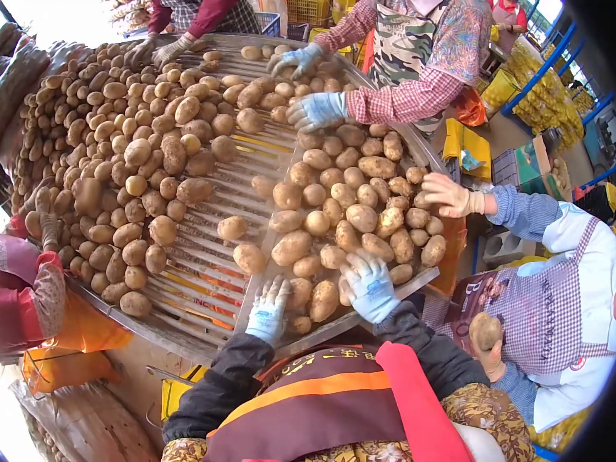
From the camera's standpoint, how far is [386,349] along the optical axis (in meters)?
0.288

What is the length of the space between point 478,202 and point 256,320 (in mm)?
606

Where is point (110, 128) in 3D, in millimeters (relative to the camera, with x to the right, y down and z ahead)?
(-578, -312, 467)

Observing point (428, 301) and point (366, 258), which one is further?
point (428, 301)

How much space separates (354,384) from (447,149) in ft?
4.849

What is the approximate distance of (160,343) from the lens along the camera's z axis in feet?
1.342

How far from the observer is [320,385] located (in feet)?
0.764

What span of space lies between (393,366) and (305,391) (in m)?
0.116

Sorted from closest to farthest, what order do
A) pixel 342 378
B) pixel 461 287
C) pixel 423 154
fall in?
pixel 342 378 < pixel 423 154 < pixel 461 287

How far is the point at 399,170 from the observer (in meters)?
0.623

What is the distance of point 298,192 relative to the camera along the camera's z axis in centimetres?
52.4

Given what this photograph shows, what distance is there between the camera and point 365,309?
407mm

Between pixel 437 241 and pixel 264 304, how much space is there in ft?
1.439

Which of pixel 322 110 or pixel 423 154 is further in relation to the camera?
pixel 423 154

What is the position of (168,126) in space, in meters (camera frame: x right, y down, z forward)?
(-0.365, -0.283, 0.506)

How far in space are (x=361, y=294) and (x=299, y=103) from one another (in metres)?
0.444

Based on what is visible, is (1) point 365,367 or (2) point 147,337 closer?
(1) point 365,367

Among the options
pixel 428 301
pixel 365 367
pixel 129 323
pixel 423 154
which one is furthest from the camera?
pixel 428 301

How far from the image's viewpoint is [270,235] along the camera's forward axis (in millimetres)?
538

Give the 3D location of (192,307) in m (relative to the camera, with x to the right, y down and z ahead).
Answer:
(-0.267, 0.183, 0.485)

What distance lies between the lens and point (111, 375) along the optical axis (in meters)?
0.937

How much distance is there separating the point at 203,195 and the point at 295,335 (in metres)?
0.376

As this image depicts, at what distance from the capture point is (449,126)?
4.030 ft
